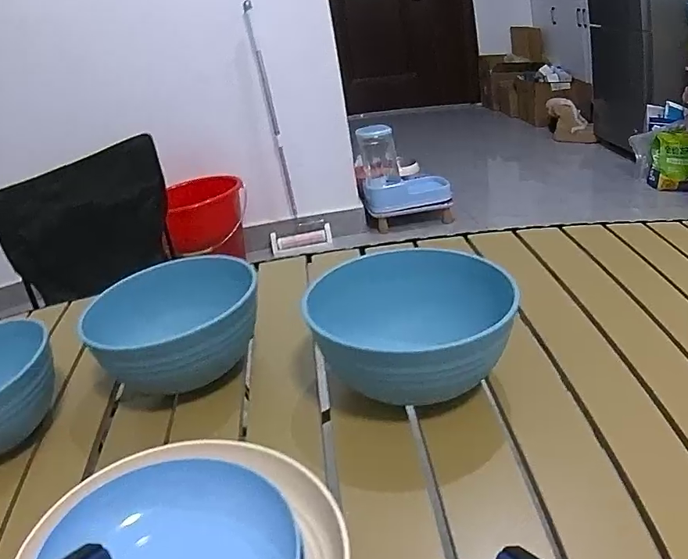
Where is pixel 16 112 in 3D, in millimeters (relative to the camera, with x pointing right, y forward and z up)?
(-1078, 1700, 631)

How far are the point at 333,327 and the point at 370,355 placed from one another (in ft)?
0.304

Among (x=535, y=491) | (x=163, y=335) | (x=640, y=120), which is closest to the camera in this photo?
(x=535, y=491)

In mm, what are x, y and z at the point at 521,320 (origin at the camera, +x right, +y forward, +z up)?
(151, 481, -30)

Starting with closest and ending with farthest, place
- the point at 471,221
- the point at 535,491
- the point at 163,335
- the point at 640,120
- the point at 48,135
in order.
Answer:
the point at 535,491
the point at 163,335
the point at 48,135
the point at 471,221
the point at 640,120

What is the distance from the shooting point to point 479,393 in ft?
1.314

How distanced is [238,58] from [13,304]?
1.252 m

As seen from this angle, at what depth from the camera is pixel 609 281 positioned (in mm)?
529

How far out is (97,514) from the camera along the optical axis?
0.945ft

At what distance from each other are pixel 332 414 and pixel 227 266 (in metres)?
0.168

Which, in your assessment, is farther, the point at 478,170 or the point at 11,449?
the point at 478,170

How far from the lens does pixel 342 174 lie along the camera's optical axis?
1931 millimetres

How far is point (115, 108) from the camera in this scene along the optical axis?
1751 mm

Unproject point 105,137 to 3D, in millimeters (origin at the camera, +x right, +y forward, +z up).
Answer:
(-773, 1790, 507)

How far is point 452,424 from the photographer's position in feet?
1.229

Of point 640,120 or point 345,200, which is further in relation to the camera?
point 640,120

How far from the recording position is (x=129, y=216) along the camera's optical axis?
1131 mm

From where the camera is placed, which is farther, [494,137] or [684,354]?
[494,137]

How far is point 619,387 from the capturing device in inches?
15.18

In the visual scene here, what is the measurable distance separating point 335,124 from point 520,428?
1.614 metres

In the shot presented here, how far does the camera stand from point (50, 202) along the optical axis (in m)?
1.035

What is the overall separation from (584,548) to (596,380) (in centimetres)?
15.6

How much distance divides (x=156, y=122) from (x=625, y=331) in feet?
5.505
